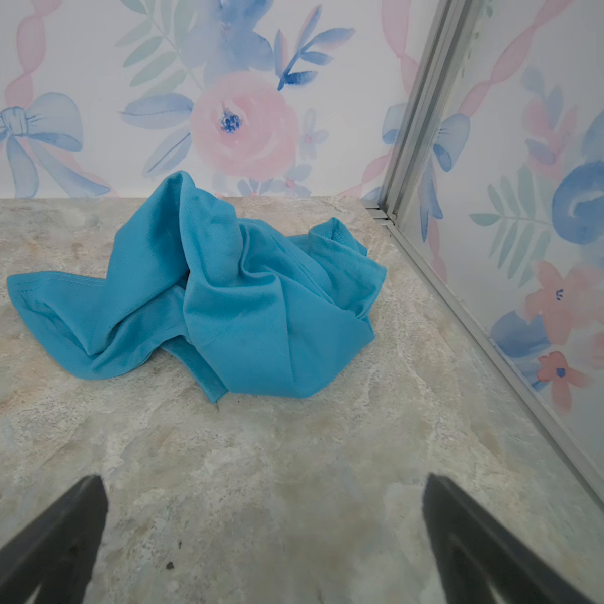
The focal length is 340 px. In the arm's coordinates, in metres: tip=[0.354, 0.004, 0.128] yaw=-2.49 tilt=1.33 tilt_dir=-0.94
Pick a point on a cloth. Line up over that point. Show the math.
Cloth: pixel (255, 303)
Where the gripper would land: (242, 598)
Gap right in the picture ≈ 0.000 m
Gap up in the picture ≈ 0.131 m
Picture right, in the arm's axes = (cos(yaw), sin(yaw)) = (cos(-2.49), sin(-2.49)) = (-0.795, -0.606)
Picture up, in the arm's axes = (-sin(yaw), cos(yaw)) = (0.606, -0.795)
Move = gap right · picture right + gap up · picture up = 0.000 · (-0.795, -0.606) + 0.131 · (0.606, -0.795) = (0.079, -0.104) m
Goal = tip + move = (0.354, 0.004) + (0.079, -0.104) = (0.433, -0.100) m
Length of the move = √(0.079² + (-0.104)²) = 0.131 m
Lined up before the move (within 0.02 m)? 0.131 ≥ 0.02, so no
